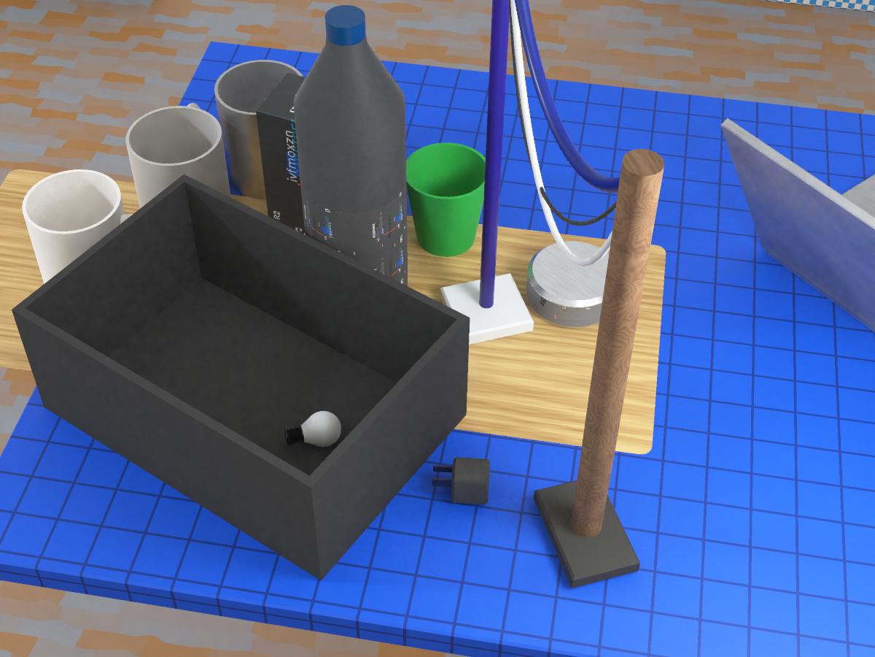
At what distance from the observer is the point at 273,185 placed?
121.5cm

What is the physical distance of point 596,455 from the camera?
3.082ft

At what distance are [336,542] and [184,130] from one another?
0.481 m

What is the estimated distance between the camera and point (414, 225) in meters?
1.246

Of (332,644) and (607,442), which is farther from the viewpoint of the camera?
(332,644)

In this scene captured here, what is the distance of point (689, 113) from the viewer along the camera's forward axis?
55.23 inches

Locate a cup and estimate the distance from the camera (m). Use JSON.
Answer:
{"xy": [445, 178], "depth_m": 1.255}

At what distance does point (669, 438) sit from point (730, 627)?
180 mm

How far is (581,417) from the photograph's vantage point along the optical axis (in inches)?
43.93

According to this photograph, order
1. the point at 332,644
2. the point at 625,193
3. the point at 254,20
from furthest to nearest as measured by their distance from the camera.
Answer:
the point at 254,20
the point at 332,644
the point at 625,193

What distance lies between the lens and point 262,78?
1298 mm

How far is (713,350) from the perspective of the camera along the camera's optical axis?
1170 millimetres

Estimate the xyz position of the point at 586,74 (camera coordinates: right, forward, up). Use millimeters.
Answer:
(334, 2934, 567)

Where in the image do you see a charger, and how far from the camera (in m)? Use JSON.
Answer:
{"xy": [467, 479], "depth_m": 1.029}

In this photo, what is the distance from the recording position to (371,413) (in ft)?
3.156

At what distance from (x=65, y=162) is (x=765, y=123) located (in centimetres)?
173.7

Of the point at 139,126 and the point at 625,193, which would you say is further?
the point at 139,126

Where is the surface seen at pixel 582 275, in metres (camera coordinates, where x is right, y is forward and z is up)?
(0.131, 1.183, 0.048)

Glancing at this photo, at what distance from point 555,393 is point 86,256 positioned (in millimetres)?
410
